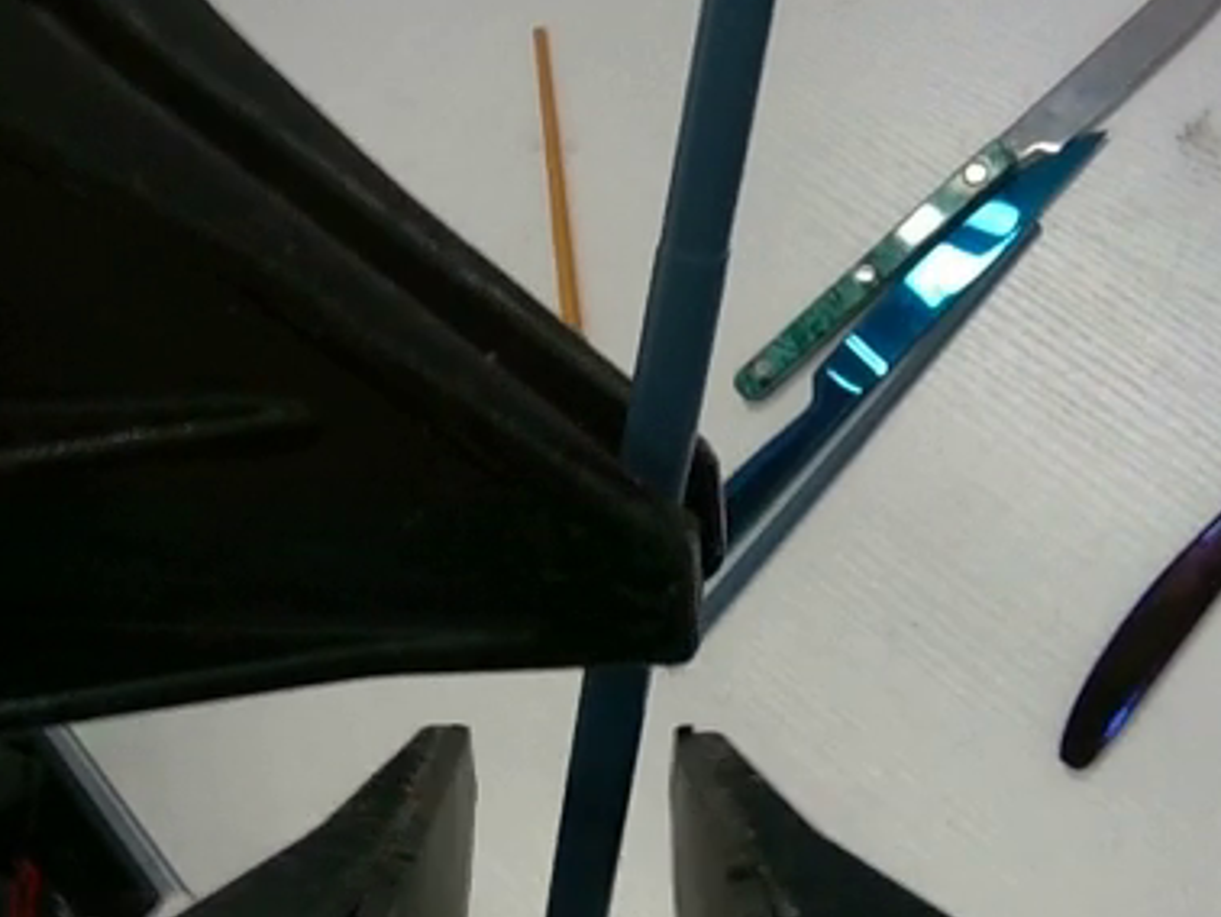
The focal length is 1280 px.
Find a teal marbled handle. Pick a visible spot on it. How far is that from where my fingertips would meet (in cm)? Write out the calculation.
Where the fingertips would meet: pixel (567, 754), depth ≈ 14.9 cm
Teal marbled handle: pixel (990, 163), depth ≈ 40.6 cm
Forward = object depth - fingertip depth = 40.6 - 14.9 = 25.7 cm
Right of the fingertips ≈ 13.6 cm
Down from the fingertips ≈ -15.3 cm
Straight-line distance = √(forward² + right² + down²) = √(25.7² + 13.6² + (-15.3)²) = 32.9 cm
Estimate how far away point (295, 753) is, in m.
0.501
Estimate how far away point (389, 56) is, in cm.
53.9
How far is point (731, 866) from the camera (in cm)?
9.6
